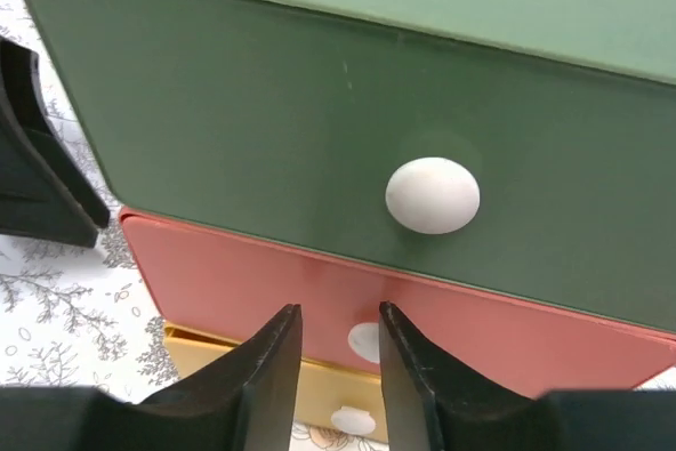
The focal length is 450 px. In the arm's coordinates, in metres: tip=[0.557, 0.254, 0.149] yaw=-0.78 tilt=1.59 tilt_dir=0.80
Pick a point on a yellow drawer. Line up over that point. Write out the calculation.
Yellow drawer: at (328, 388)
Where the gripper would land: (338, 313)
Gap right in the image ≈ 0.002 m
Gap up in the image ≈ 0.005 m (as if seen from straight overhead; perspective puts the point's pixel below the landing spot)
Image right, in the arm's axes = (cos(yaw), sin(yaw)) = (cos(-0.78), sin(-0.78)) = (0.711, -0.703)
Image up, in the arm's axes = (-sin(yaw), cos(yaw)) = (0.703, 0.711)
Move = gap right × image right + gap up × image up = 0.002 × (0.711, -0.703) + 0.005 × (0.703, 0.711) = (0.005, 0.002) m
Goal = tip + move = (0.557, 0.254) + (0.005, 0.002) = (0.562, 0.256) m
Distance to move = √(0.005² + 0.002²) = 0.005 m
Lined up before moving (within 0.02 m)? 0.005 < 0.02, so yes
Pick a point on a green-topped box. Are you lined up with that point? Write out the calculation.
Green-topped box: at (257, 107)
Where the gripper would land: (338, 313)
Gap right in the image ≈ -0.025 m
Gap up in the image ≈ 0.010 m
Image right, in the arm's axes = (cos(yaw), sin(yaw)) = (cos(-0.78), sin(-0.78)) = (0.711, -0.703)
Image up, in the arm's axes = (-sin(yaw), cos(yaw)) = (0.703, 0.711)
Move = gap right × image right + gap up × image up = -0.025 × (0.711, -0.703) + 0.010 × (0.703, 0.711) = (-0.011, 0.025) m
Goal = tip + move = (0.557, 0.254) + (-0.011, 0.025) = (0.546, 0.279) m
Distance to move = √((-0.011)² + 0.025²) = 0.027 m
Lined up (within 0.02 m)? 0.027 ≥ 0.02, so no
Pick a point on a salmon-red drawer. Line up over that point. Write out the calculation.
Salmon-red drawer: at (217, 282)
Where the gripper would land: (338, 313)
Gap right in the image ≈ -0.043 m
Gap up in the image ≈ 0.015 m
Image right, in the arm's axes = (cos(yaw), sin(yaw)) = (cos(-0.78), sin(-0.78)) = (0.711, -0.703)
Image up, in the arm's axes = (-sin(yaw), cos(yaw)) = (0.703, 0.711)
Move = gap right × image right + gap up × image up = -0.043 × (0.711, -0.703) + 0.015 × (0.703, 0.711) = (-0.020, 0.041) m
Goal = tip + move = (0.557, 0.254) + (-0.020, 0.041) = (0.537, 0.295) m
Distance to move = √((-0.020)² + 0.041²) = 0.046 m
Lined up before moving (within 0.02 m)? 0.046 ≥ 0.02, so no
